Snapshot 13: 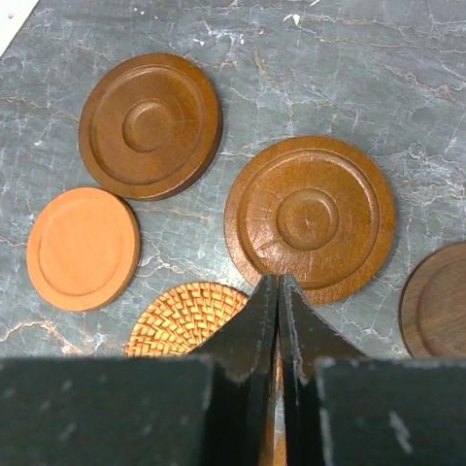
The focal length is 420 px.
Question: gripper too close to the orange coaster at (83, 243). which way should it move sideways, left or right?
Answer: Right

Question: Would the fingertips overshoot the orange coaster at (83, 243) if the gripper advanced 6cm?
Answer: No

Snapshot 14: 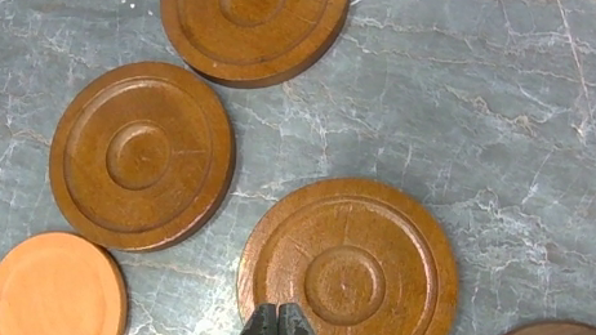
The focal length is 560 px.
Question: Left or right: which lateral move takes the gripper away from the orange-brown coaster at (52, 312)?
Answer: Right

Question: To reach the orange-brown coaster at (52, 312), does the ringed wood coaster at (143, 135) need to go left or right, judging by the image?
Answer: Left

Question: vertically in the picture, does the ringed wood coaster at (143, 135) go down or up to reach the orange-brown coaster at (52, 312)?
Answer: Down

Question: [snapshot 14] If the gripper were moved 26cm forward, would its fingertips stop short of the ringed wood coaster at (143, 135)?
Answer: No

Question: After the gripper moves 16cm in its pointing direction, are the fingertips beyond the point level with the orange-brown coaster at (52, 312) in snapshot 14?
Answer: Yes

